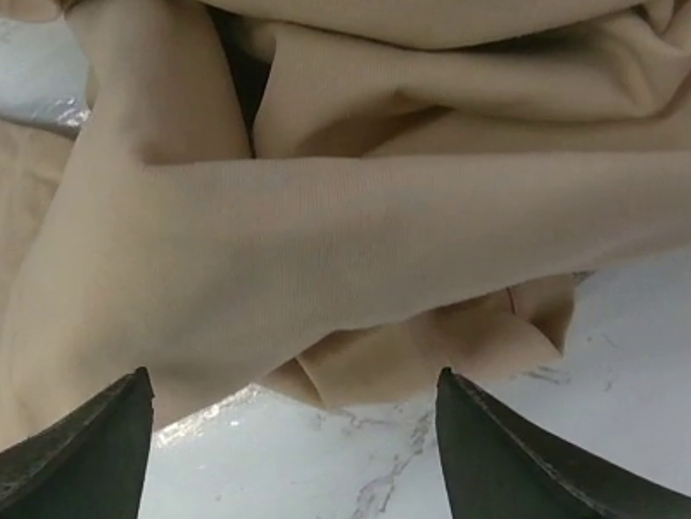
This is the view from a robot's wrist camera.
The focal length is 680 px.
Question: distance from camera to point (190, 421)?
Answer: approx. 23.8 centimeters

Question: How far is point (408, 440) from me, looking through this camera?
Answer: approx. 23.3 centimeters

Question: Taking point (375, 51) as the closer one, how much farther is point (11, 262)?
Answer: approx. 2.5 centimeters

Question: Tell me if point (171, 504) is beyond 10 centimeters from the camera. Yes or no?
Answer: yes

Question: Report the depth value at point (211, 191).
Answer: approx. 11.9 centimeters

